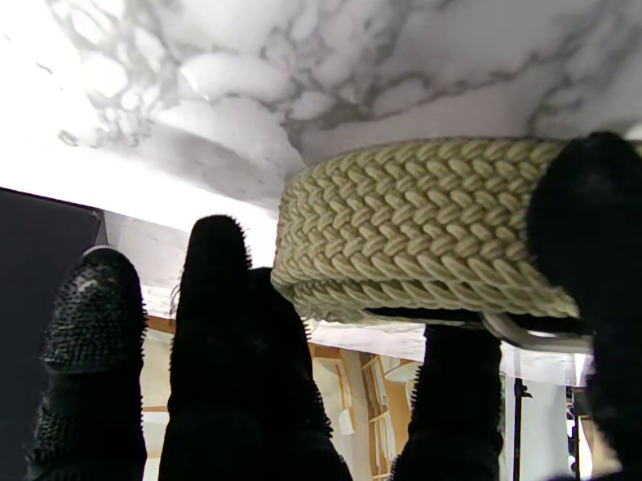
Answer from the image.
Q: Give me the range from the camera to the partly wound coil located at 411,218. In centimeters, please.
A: 9.1 centimeters.
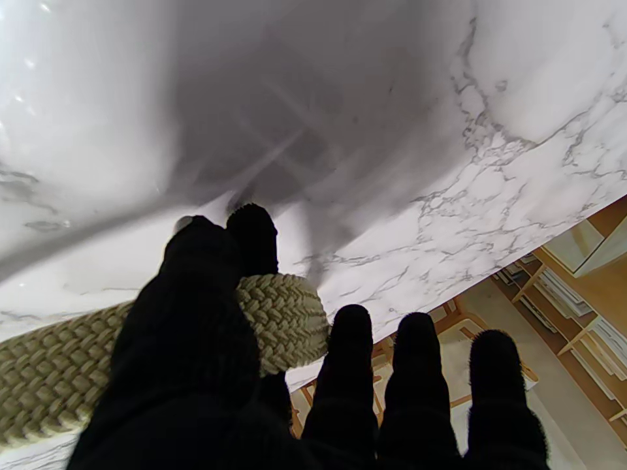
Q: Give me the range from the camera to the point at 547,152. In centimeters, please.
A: 19.8 centimeters.
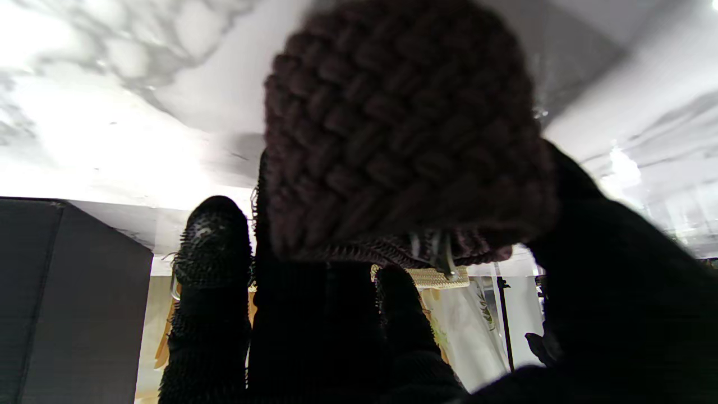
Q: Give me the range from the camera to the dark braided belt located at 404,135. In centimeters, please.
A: 5.5 centimeters.
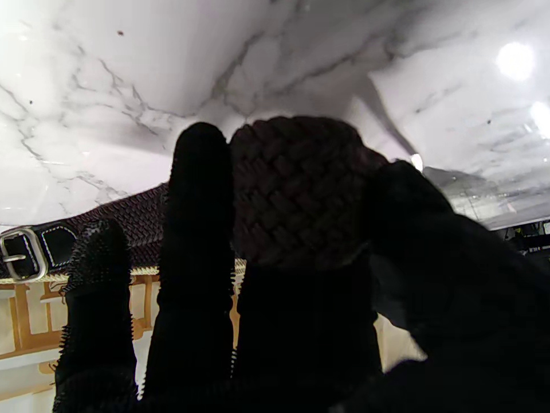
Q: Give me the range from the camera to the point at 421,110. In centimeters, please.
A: 15.3 centimeters.
